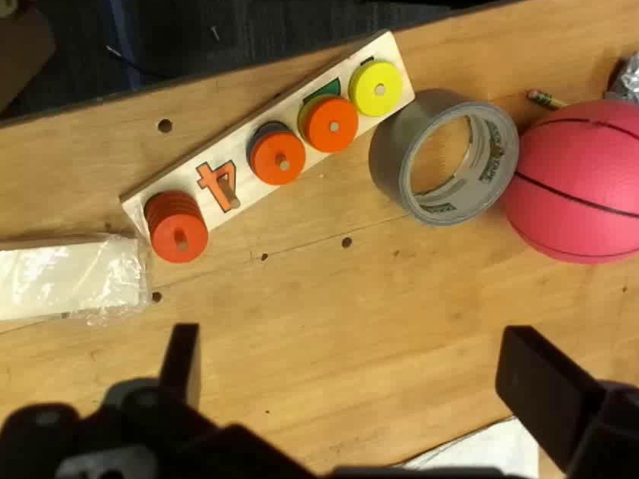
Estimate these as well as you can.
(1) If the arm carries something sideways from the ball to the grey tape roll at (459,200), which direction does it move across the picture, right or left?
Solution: left
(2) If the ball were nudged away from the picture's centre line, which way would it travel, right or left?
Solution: right
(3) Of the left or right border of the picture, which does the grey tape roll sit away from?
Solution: left
